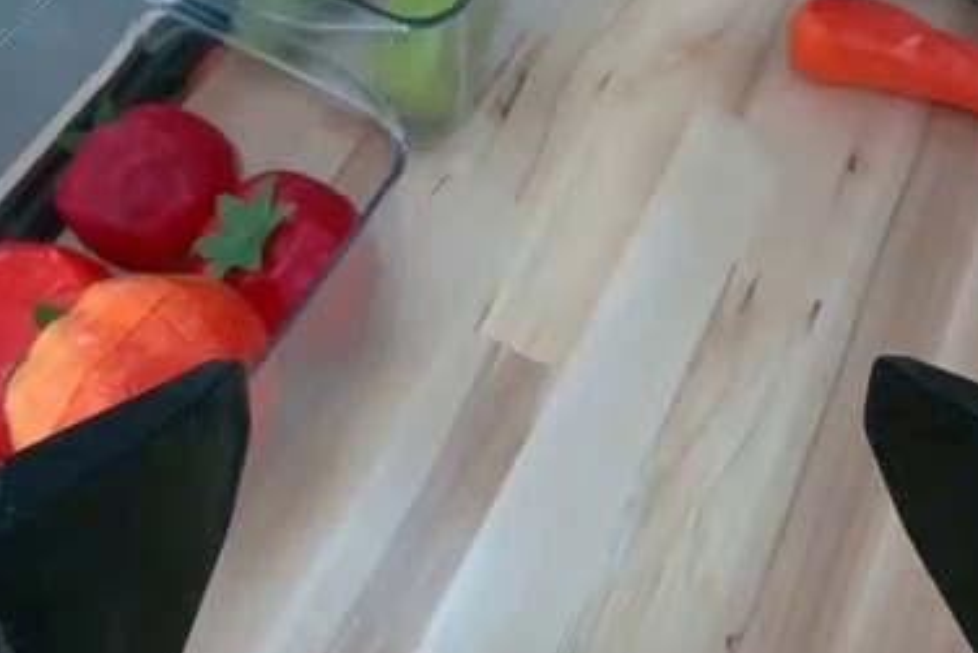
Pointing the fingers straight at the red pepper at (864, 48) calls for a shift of 0.157 m to the right and 0.016 m up.
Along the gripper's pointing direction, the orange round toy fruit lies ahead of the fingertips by 0.122 m.
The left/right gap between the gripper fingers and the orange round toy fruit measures 0.106 m to the left.
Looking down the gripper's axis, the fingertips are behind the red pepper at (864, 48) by 0.281 m.
